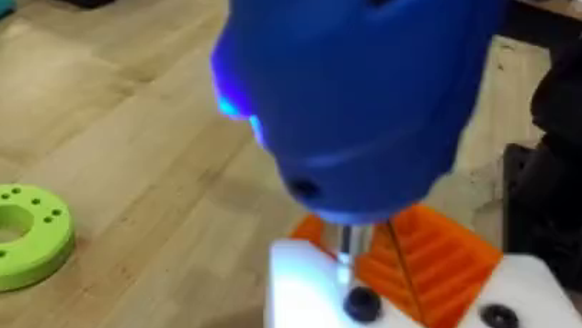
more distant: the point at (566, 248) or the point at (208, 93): the point at (208, 93)
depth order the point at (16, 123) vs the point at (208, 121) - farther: the point at (208, 121)
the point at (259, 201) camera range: 440 mm
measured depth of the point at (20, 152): 427 mm
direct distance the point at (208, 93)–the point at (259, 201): 181 mm
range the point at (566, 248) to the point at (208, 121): 342 mm
